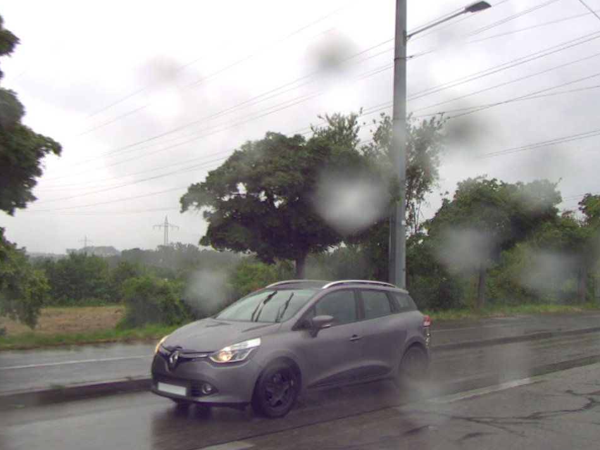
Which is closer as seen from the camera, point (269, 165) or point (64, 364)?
point (64, 364)

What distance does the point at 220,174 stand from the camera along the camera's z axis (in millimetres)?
15017

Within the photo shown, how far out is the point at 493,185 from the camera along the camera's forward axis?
21310mm

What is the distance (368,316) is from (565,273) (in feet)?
78.4

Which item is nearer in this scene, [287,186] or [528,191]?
[287,186]

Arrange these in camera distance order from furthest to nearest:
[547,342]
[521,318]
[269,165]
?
[521,318]
[547,342]
[269,165]

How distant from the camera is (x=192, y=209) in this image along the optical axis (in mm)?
15618

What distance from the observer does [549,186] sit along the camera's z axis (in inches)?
836

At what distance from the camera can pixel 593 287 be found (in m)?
36.0

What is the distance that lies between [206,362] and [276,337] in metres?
0.83

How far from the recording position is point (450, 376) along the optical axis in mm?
9286

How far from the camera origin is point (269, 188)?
14969mm

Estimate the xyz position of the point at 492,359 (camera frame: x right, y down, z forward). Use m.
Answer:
(3.48, 2.36, 11.61)

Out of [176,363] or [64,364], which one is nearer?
[176,363]

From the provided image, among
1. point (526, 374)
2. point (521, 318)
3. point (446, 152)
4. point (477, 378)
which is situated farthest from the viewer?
point (446, 152)

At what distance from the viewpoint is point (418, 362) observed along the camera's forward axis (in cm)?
855

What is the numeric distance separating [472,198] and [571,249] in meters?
9.71

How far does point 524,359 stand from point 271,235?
6.27m

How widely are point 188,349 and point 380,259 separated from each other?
1791 centimetres

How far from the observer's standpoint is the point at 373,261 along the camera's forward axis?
24.5m

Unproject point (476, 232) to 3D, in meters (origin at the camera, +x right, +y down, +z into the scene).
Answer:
(5.63, 0.27, 20.74)

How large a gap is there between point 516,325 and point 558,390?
1000 centimetres

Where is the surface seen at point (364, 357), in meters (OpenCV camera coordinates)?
(0.78, 1.57, 7.70)
